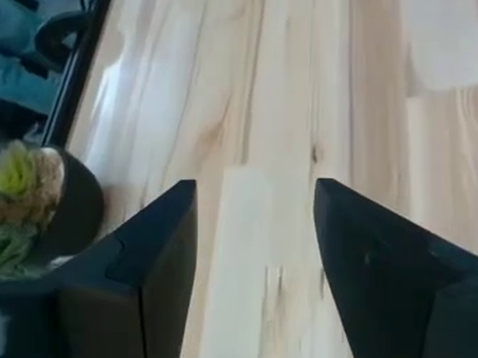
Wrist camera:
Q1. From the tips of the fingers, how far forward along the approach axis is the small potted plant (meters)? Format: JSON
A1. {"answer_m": 0.189}

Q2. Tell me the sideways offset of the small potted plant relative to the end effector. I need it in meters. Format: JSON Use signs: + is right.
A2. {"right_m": -0.149}

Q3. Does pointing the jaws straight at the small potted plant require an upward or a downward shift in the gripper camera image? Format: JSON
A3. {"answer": "down"}

